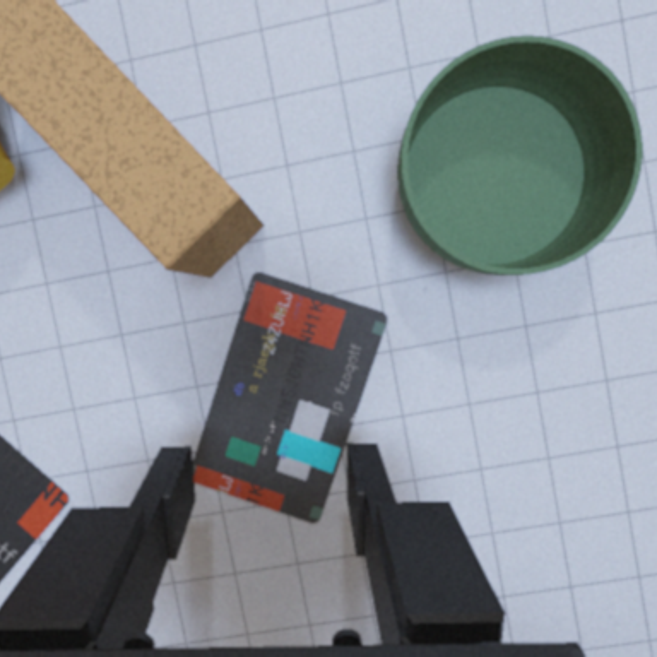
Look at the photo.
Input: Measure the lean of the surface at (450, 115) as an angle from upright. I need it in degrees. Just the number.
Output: 90
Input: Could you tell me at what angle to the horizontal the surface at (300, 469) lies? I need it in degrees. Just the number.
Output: 0
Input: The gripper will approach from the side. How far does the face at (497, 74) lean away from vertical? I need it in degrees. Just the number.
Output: 11
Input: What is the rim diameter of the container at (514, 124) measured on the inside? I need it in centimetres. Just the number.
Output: 6.8
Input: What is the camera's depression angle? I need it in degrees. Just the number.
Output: 87
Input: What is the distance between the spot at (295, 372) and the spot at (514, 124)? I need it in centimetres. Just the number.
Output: 11.8
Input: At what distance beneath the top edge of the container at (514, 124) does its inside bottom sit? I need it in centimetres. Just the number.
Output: 2.5
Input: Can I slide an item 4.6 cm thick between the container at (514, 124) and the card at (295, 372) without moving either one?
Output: no
